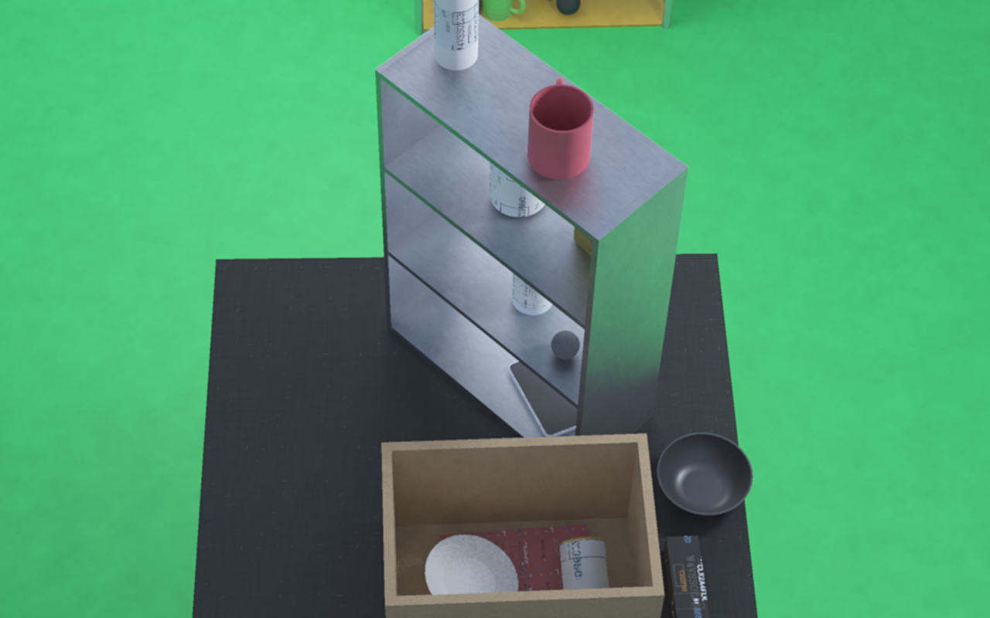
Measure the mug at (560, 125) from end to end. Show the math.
Actual size ≈ 13.0 cm
Opposite edges: (558, 179), (562, 79)
Size in the image = sqrt((562 - 558)^2 + (179 - 79)^2) = 100 px
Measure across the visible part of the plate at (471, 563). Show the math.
Actual size ≈ 13.2 cm
Opposite edges: (426, 565), (511, 562)
Size in the image = sqrt((511 - 426)^2 + (565 - 562)^2) = 85 px
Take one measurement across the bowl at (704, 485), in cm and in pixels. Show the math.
Actual size ≈ 12.9 cm
Opposite edges: (704, 432), (704, 515)
Size in the image = 515 - 432 = 83 px
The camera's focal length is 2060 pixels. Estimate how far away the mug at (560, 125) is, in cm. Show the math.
Distance from the camera = focal length * actual size / size in the image = 2060 * 13.0 / 100 = 267.8 cm
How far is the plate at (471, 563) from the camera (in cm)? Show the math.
Distance from the camera = focal length * actual size / size in the image = 2060 * 13.2 / 85 = 319.9 cm
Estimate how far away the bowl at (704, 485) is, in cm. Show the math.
Distance from the camera = focal length * actual size / size in the image = 2060 * 12.9 / 83 = 320.2 cm
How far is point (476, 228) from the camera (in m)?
2.925
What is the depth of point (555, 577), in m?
3.038
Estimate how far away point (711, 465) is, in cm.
317.9
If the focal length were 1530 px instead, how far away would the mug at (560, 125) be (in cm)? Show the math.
Distance from the camera = focal length * actual size / size in the image = 1530 * 13.0 / 100 = 198.9 cm
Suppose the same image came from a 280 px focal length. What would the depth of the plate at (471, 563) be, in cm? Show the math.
Distance from the camera = focal length * actual size / size in the image = 280 * 13.2 / 85 = 43.5 cm
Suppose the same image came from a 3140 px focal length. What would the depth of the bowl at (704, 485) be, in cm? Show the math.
Distance from the camera = focal length * actual size / size in the image = 3140 * 12.9 / 83 = 488.0 cm
